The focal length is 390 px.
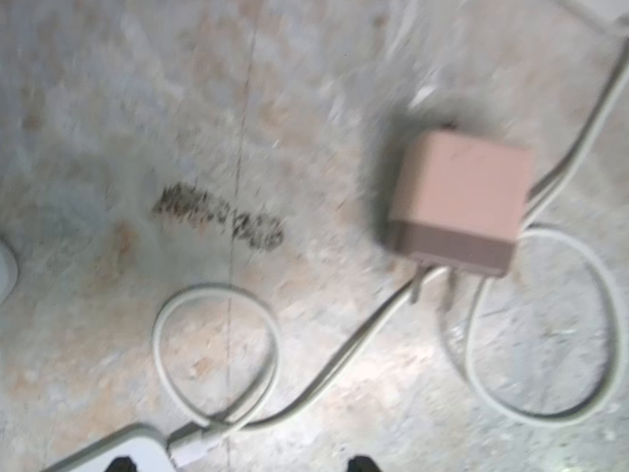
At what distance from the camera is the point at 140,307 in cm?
16.2

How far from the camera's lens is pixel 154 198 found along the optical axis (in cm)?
16.0

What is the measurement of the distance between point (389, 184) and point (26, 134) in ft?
0.518

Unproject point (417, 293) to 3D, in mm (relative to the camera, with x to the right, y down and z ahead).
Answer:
(43, 24, 181)

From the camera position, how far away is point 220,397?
0.557 feet

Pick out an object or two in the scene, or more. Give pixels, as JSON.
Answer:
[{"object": "white cable plug", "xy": [193, 444]}]

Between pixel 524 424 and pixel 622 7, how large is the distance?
161 millimetres

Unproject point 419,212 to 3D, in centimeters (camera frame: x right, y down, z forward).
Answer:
(3.6, -0.7, 15.3)

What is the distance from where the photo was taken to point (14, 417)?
0.155 m

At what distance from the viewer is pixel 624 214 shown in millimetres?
196

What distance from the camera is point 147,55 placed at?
15.7 cm

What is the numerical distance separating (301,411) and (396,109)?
0.423 ft

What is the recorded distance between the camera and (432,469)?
189 mm

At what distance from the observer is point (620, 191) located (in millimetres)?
195

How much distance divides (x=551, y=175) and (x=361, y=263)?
87 mm

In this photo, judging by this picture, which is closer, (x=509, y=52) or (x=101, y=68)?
(x=101, y=68)

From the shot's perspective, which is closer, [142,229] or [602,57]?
[142,229]

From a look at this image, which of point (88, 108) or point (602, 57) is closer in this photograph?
point (88, 108)
